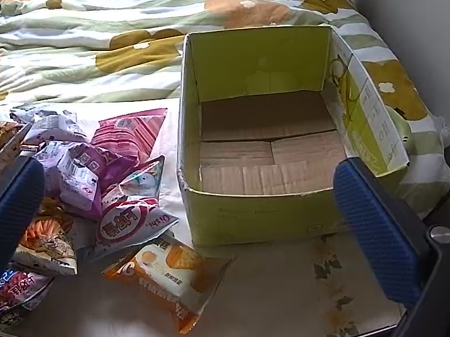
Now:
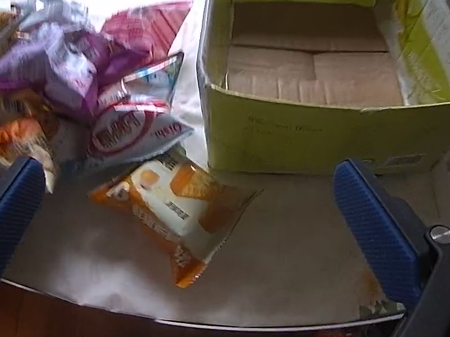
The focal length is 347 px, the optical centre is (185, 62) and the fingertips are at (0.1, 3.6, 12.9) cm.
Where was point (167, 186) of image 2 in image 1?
[163, 262]
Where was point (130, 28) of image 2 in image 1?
[118, 138]
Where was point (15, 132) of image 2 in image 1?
[40, 231]
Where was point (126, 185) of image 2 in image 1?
[131, 264]
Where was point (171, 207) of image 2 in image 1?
[168, 276]
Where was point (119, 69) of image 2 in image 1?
[115, 174]
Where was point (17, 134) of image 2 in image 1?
[43, 232]
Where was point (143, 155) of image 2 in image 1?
[142, 240]
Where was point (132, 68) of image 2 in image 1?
[125, 172]
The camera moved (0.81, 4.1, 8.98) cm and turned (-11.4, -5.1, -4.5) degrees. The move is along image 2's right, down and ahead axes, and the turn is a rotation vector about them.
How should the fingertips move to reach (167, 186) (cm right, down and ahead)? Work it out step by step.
Same point in image 1: (163, 262)
Lens distortion: too large to triangulate
Estimated depth ≈ 25.9 cm
Right of the camera ≈ -1.4 cm
Down from the camera ≈ 9.8 cm
Offset = (right, down, depth) - fingertips = (-1.4, 9.8, 25.9) - (0.1, 3.6, 12.9) = (-1.5, 6.2, 13.0) cm
If I closed now, would that point be between the fingertips? no
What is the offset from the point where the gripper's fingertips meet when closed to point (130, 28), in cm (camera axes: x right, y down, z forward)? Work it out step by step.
Same point in image 1: (118, 138)
Lens distortion: too large to triangulate
Estimated depth ≈ 38.1 cm
Right of the camera = (x - centre x) × depth / focal length = (130 - 185) × 38.1 / 347 = -6.0 cm
Down from the camera = (y - centre y) × depth / focal length = (28 - 62) × 38.1 / 347 = -3.7 cm
Offset = (right, down, depth) - fingertips = (-6.0, -3.7, 38.1) - (0.1, 3.6, 12.9) = (-6.1, -7.3, 25.2) cm
If I closed now, would that point be between the fingertips? no
